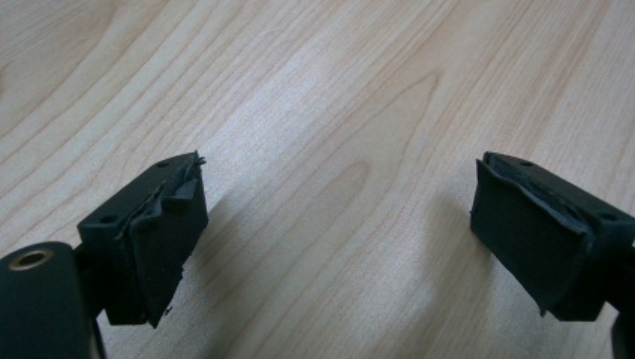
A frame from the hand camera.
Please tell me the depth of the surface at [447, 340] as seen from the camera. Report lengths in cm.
8.6 cm or so.

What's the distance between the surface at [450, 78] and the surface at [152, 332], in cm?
~12.9 cm

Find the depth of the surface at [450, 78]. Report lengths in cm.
The surface at [450, 78] sits about 12.3 cm away.

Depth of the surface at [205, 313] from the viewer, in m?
The depth is 0.089 m.

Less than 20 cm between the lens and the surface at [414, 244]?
Yes.

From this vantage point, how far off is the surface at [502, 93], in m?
Roughly 0.120 m from the viewpoint.

